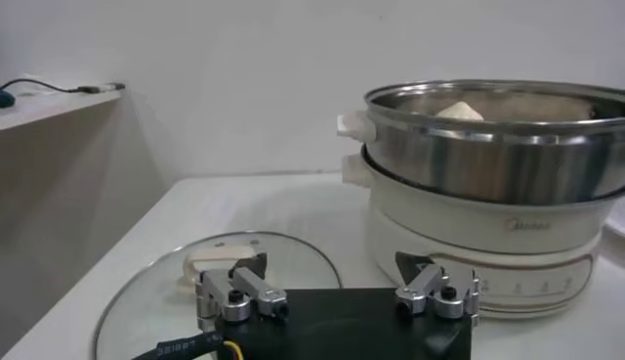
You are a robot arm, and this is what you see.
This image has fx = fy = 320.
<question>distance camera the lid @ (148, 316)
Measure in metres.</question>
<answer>approx. 0.373 m</answer>
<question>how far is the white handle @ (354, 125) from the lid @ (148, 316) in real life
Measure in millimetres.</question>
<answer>approx. 328 mm</answer>
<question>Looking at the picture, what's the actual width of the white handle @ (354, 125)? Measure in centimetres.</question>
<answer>approx. 4.5 cm</answer>
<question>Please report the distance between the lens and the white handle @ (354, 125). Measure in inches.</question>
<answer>approx. 14.7 in</answer>
